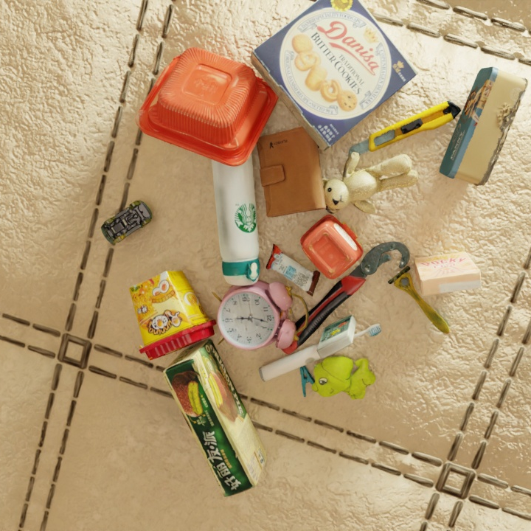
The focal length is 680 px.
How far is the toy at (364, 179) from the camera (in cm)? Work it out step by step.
Endpoints: (323, 179), (417, 181)
Physical size ≈ 14.7 cm
Size in pixels = √((417 − 323)² + (181 − 179)²) = 94 px
Distance = focal length × physical size / size in pixels = 680 × 14.7 / 94 = 106.3 cm
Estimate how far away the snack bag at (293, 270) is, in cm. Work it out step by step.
Endpoints: (270, 255), (316, 284)
Physical size ≈ 8.9 cm
Size in pixels = √((316 − 270)² + (284 − 255)²) = 54 px
Distance = focal length × physical size / size in pixels = 680 × 8.9 / 54 = 112.1 cm
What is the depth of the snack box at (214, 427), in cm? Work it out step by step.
Endpoints: (184, 349), (252, 487)
Physical size ≈ 25.8 cm
Size in pixels = √((252 − 184)² + (487 − 349)²) = 154 px
Distance = focal length × physical size / size in pixels = 680 × 25.8 / 154 = 113.9 cm
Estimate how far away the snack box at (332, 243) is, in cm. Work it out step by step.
Endpoints: (314, 224), (351, 267)
Physical size ≈ 9.1 cm
Size in pixels = √((351 − 314)² + (267 − 224)²) = 57 px
Distance = focal length × physical size / size in pixels = 680 × 9.1 / 57 = 108.6 cm
